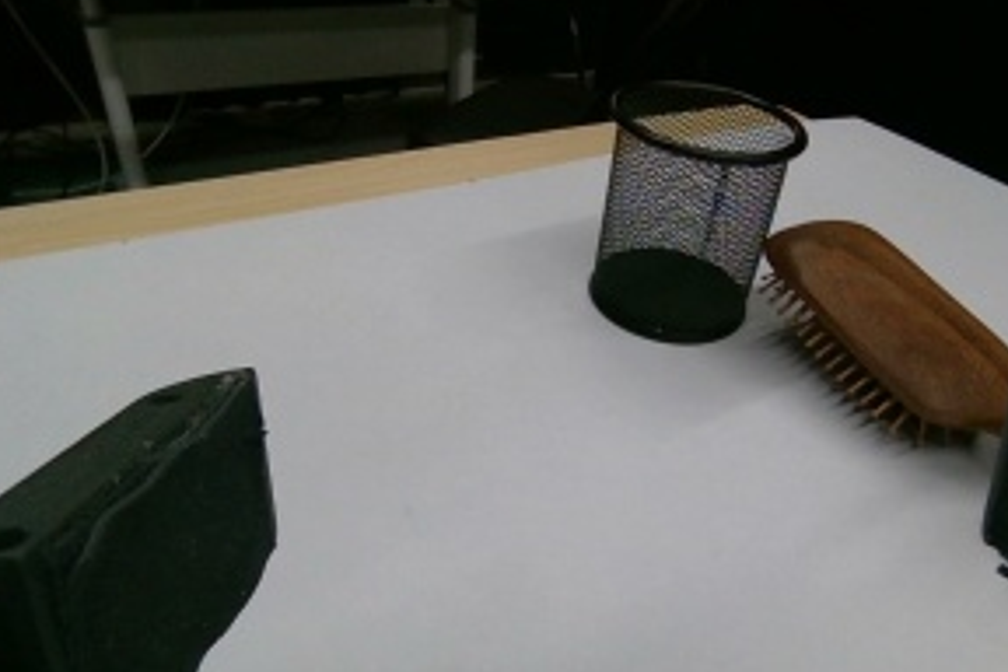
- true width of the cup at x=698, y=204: 7.3 centimetres
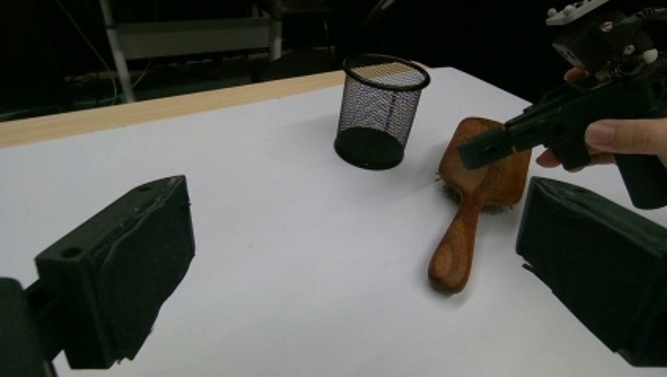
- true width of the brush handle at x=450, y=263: 2.5 centimetres
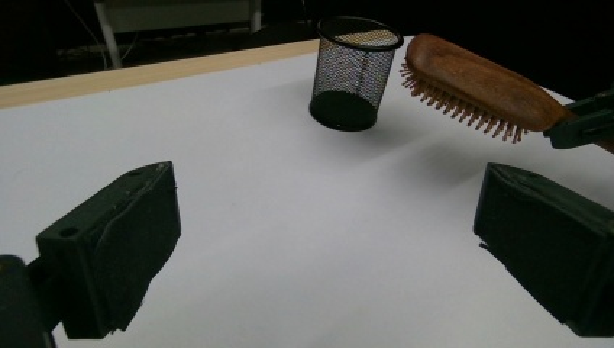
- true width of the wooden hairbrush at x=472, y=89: 5.5 centimetres
